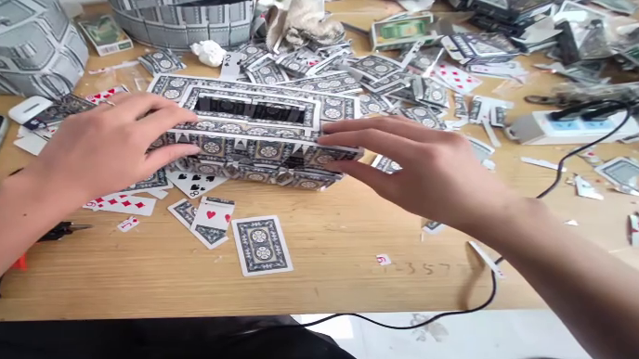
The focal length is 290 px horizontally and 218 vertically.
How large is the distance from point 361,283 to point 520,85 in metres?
0.48

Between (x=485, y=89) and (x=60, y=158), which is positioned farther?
(x=485, y=89)

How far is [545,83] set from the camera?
61.9 centimetres

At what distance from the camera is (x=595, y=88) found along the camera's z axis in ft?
2.03

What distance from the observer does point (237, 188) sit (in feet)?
1.17

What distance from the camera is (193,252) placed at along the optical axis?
11.75 inches

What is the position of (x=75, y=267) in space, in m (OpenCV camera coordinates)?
(-0.260, 0.127, 0.243)

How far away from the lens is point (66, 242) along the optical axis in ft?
0.83

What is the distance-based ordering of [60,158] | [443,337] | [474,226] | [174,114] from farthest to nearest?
[443,337], [474,226], [174,114], [60,158]

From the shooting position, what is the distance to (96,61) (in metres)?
0.40

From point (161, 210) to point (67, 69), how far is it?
0.990ft

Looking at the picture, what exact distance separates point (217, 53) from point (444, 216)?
0.42m

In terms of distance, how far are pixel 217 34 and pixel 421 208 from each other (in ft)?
1.46

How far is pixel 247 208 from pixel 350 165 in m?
0.14

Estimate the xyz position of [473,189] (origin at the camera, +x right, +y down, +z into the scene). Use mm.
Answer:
(101, 12, 256)

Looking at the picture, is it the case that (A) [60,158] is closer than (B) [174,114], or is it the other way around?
(A) [60,158]

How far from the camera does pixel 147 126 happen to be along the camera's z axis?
20.5 centimetres

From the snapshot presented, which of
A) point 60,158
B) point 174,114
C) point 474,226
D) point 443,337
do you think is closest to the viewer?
point 60,158

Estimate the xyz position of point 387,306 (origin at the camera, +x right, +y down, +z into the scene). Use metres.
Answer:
(0.067, 0.181, 0.338)

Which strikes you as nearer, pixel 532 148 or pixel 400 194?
pixel 400 194

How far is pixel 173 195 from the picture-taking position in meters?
0.32

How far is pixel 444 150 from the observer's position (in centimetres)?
24.4

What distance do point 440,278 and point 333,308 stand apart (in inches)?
5.16
